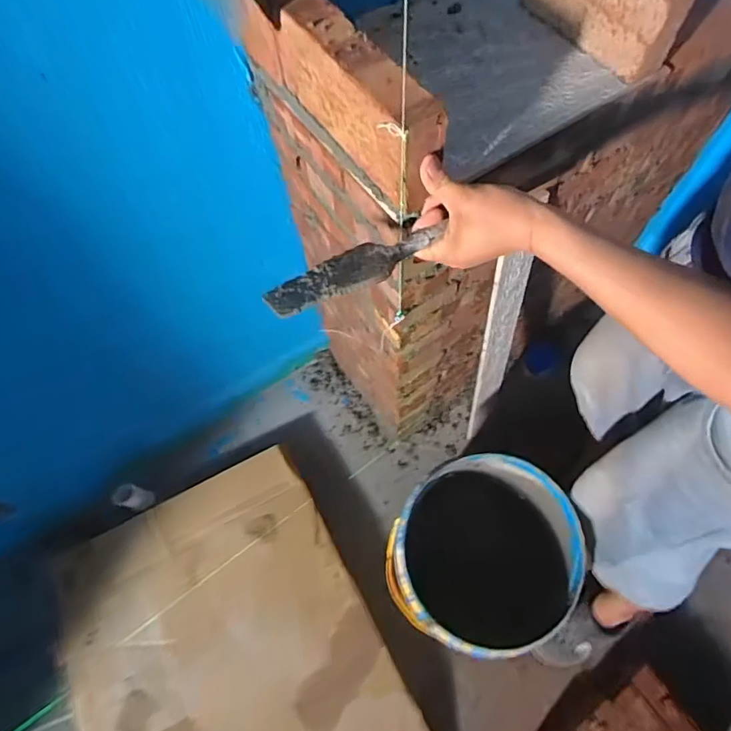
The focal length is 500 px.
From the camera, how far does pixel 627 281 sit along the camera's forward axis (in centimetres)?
38.1

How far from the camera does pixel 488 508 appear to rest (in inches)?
46.23

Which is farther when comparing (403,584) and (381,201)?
(403,584)

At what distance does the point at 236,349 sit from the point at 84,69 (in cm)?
56.0

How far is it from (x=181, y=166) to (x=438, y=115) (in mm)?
581

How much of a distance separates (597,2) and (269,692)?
4.200 ft

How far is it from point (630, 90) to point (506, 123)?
17.4 centimetres

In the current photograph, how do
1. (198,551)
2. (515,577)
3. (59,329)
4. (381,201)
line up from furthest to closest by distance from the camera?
(198,551) → (515,577) → (59,329) → (381,201)

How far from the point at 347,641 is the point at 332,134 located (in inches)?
38.04

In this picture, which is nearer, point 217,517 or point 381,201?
point 381,201

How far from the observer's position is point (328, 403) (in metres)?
1.32

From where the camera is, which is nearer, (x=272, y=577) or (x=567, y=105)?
(x=567, y=105)

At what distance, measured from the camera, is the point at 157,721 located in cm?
104.8

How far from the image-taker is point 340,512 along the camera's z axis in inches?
47.14

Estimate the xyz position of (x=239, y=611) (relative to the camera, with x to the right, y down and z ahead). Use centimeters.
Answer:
(-25.7, 51.4, 112.0)

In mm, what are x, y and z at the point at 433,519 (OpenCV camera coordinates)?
(160, 349, 1154)

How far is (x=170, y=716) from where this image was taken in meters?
1.05

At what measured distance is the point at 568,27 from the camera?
600 millimetres

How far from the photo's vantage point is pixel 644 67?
0.54 m

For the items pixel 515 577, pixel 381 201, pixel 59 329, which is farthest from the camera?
pixel 515 577

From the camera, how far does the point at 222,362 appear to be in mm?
1117

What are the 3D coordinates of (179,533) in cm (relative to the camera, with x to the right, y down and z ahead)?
(-38.9, 35.6, 114.8)

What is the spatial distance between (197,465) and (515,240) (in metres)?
0.99
